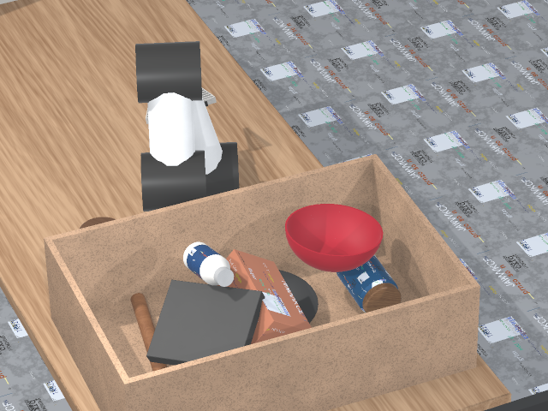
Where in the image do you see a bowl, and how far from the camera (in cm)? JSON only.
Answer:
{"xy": [333, 236], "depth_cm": 388.6}

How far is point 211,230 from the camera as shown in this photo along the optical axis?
386.7cm

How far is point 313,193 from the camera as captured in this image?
12.827ft

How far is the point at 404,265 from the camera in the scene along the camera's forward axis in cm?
389.9

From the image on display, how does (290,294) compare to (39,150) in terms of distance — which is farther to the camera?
(39,150)

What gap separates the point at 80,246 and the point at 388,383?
559mm

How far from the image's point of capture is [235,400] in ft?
11.680

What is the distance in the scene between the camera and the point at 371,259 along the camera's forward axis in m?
3.851

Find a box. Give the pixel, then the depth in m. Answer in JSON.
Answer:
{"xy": [203, 322], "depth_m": 3.670}

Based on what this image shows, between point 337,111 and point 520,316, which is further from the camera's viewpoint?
point 337,111

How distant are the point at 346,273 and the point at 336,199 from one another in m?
0.154

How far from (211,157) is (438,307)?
1.847ft

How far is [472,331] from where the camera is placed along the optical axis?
368.1 cm

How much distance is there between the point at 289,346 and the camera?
354.2 centimetres

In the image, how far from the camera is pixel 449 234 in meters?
5.036

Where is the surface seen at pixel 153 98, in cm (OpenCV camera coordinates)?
(-20.2, -17.9, 383.6)

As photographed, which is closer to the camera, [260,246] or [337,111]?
[260,246]

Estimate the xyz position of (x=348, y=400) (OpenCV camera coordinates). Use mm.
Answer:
(120, 312, 3658)

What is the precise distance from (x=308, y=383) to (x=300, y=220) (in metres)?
0.369
